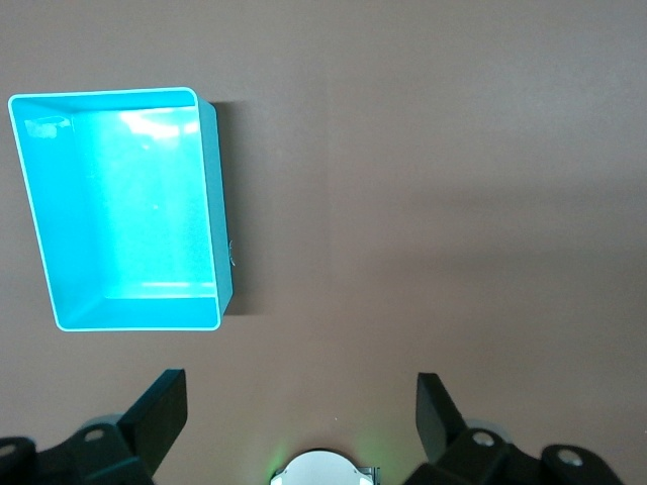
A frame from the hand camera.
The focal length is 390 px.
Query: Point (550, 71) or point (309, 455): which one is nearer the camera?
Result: Point (550, 71)
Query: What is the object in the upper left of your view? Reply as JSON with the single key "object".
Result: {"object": "bin"}
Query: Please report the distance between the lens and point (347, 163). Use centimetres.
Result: About 58.3 centimeters
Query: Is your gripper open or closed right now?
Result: Open
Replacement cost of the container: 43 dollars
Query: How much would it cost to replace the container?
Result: 43 dollars
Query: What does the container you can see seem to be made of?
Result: It seems to be made of smooth, shiny plastic.
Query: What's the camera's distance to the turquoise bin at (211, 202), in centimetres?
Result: About 55.1 centimeters
